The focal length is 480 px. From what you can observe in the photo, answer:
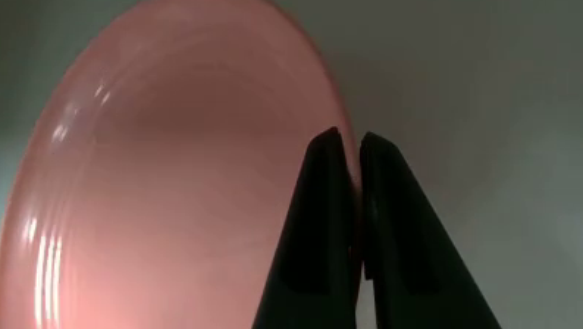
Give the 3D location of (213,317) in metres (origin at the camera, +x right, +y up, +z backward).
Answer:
(-0.024, -0.048, -0.151)

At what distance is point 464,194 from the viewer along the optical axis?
165 millimetres

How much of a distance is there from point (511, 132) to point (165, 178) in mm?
123

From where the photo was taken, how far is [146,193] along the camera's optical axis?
0.559 ft

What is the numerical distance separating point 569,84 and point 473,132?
0.126ft

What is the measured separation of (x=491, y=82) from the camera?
0.588 ft

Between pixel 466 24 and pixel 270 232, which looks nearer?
pixel 270 232

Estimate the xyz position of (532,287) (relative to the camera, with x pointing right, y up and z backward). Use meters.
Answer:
(0.075, -0.038, -0.145)

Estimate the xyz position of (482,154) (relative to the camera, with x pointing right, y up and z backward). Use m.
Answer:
(0.069, 0.003, -0.168)

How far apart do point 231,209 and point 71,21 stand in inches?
9.12

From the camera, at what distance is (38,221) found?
0.600 ft

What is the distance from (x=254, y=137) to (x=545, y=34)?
0.12 m

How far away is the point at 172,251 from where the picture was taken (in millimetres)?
163

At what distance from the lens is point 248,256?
14.9 cm

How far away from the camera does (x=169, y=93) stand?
0.542 ft

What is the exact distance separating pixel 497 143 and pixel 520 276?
48 millimetres

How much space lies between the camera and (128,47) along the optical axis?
0.558ft

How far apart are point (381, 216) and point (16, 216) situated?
0.15 meters

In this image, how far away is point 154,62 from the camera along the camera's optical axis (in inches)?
6.53
